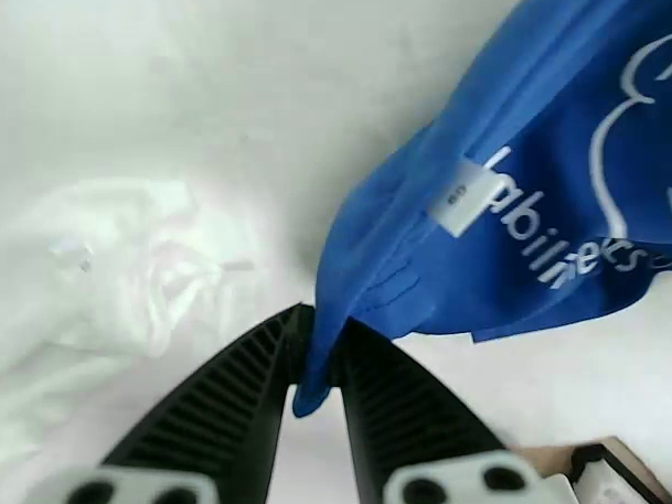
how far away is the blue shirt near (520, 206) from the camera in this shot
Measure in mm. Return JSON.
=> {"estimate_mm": 203}
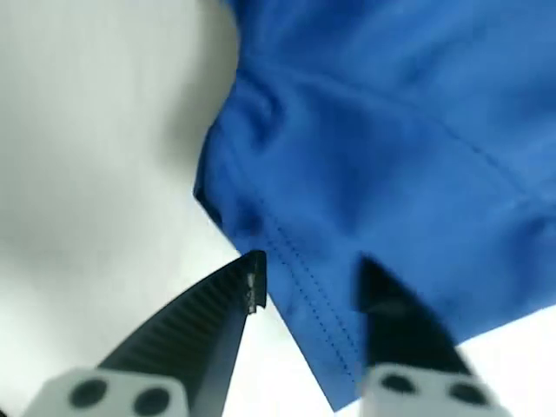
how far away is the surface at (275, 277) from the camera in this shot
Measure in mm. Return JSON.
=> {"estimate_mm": 143}
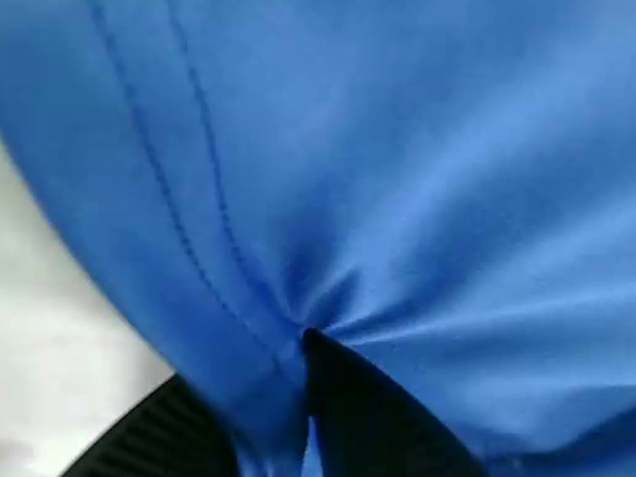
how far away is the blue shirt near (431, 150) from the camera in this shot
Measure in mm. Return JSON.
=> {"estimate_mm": 102}
